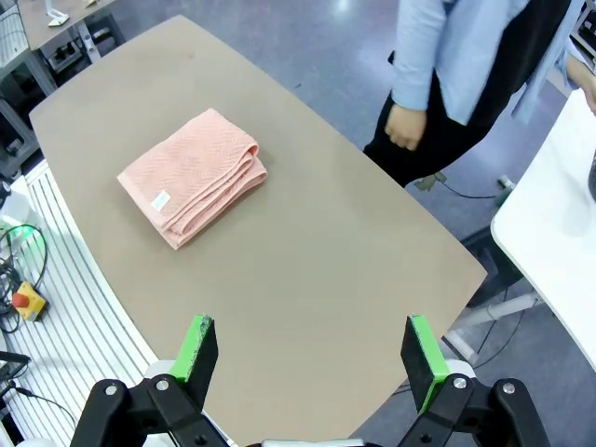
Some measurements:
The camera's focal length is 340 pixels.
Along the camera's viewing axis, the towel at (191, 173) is 634mm out.
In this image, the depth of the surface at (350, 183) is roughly 706mm.
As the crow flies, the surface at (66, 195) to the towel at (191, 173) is 345mm.
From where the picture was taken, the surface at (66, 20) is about 1203mm away.
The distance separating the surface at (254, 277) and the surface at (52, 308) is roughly 588mm.
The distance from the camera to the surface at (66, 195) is 667mm.
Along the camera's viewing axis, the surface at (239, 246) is 643mm out.
